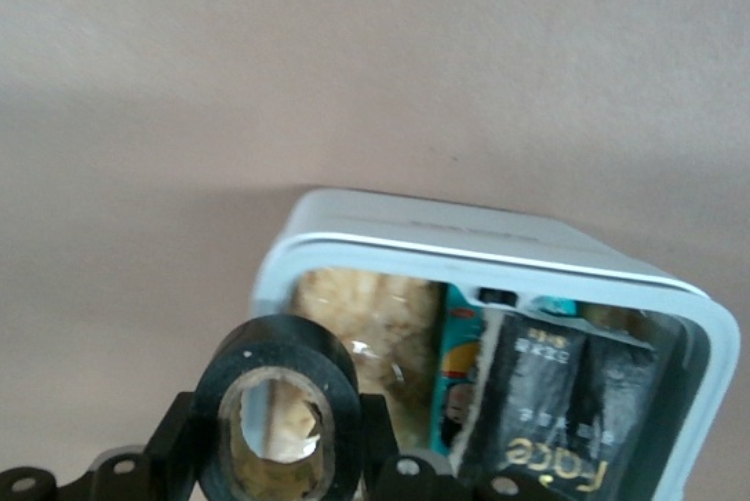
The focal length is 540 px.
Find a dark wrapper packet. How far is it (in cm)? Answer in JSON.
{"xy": [567, 392], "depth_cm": 16.7}
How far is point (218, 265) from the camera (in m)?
0.286
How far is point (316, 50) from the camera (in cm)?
25.4
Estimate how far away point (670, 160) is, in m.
0.260
